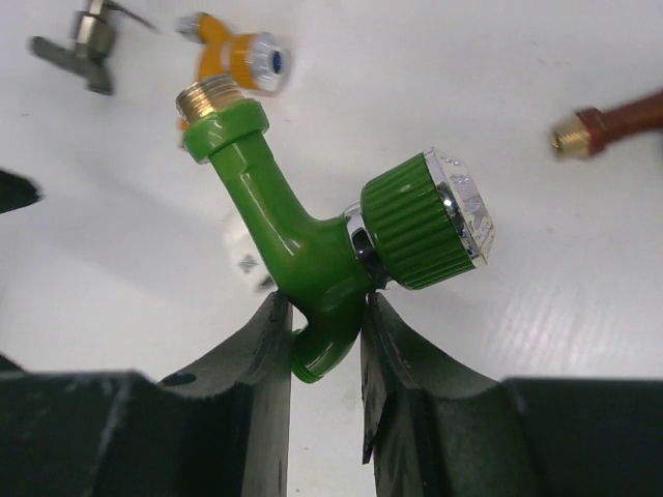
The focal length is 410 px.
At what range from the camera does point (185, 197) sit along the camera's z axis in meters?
0.32

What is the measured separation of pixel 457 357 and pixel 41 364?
0.36 meters

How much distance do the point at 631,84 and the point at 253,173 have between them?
0.23m

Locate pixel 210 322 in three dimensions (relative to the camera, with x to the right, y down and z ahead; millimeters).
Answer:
(-92, 52, 306)

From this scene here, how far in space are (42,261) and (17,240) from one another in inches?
1.68

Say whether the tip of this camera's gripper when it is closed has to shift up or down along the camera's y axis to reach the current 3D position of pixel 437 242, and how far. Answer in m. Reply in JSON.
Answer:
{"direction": "up", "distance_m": 0.020}

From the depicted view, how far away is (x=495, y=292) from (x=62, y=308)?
360 millimetres

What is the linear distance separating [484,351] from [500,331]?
0.050ft

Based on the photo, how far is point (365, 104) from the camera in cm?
28.0

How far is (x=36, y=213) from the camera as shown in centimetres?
38.0

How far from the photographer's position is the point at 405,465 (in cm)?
6.5

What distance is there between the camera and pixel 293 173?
293 millimetres

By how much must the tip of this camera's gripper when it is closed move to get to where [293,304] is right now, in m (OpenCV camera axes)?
(-0.012, 0.000, -0.015)

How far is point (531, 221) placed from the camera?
23.9cm

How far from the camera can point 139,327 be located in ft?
1.08

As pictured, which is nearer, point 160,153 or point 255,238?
point 255,238

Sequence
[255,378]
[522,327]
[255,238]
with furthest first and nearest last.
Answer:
[522,327] → [255,238] → [255,378]

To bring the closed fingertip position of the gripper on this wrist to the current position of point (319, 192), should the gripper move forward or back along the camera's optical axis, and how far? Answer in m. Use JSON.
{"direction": "forward", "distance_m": 0.136}

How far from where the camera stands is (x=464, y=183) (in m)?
0.11

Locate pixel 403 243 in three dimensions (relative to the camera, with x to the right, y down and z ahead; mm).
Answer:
(20, -3, 112)

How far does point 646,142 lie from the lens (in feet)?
0.73

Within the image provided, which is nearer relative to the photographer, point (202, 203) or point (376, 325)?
point (376, 325)

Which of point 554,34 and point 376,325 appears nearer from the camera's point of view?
point 376,325

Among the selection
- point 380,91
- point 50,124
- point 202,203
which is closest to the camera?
point 380,91

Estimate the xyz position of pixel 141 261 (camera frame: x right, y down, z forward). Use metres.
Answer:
(-0.158, 0.007, 0.333)

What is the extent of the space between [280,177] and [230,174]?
15 millimetres

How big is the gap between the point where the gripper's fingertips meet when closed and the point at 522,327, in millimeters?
144
